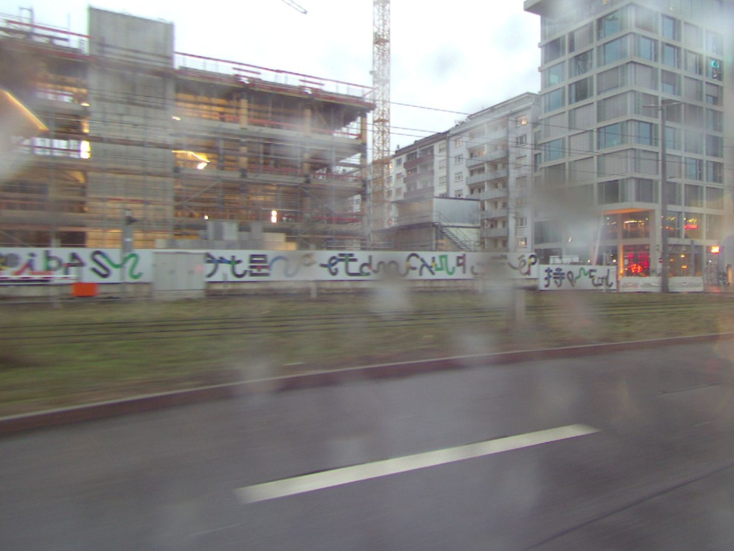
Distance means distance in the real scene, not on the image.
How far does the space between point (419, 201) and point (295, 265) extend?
23512mm

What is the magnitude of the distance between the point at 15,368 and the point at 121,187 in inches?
1459

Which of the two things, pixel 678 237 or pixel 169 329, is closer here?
pixel 169 329

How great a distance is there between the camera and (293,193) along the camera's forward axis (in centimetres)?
5332

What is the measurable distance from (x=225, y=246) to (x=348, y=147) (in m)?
17.9

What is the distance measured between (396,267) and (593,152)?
3537cm

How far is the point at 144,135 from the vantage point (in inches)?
1660

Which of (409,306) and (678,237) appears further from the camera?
(678,237)

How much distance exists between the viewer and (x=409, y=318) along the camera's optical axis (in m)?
16.5

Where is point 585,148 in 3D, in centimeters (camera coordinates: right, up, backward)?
(2602, 1451, -6501)

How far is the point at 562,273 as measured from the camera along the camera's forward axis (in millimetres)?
46676

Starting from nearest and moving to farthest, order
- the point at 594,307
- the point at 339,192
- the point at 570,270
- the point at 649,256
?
the point at 594,307, the point at 570,270, the point at 339,192, the point at 649,256

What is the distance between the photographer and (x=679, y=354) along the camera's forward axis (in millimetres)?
8738

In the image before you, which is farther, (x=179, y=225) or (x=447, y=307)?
(x=179, y=225)

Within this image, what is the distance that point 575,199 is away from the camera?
66.4 m

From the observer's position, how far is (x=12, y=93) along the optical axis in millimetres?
8462

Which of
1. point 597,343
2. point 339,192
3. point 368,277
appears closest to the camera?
point 597,343

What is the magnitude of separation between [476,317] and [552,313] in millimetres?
2982

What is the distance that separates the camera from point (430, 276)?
4259cm

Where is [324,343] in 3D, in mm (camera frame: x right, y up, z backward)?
(-785, -1230, -10753)

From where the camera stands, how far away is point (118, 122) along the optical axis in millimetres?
39905

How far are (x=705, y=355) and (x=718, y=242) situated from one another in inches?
2779

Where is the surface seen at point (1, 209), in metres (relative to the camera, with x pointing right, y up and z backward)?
(-24.10, 4.20, -38.67)
